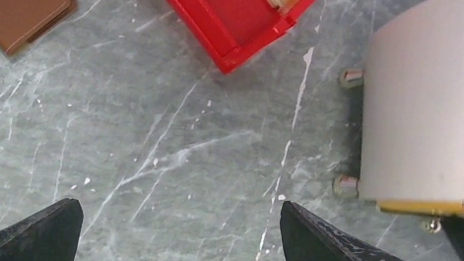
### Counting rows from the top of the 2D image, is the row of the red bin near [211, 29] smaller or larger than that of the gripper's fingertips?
smaller

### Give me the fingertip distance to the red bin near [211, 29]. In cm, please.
25.7 cm

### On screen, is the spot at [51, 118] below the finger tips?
no

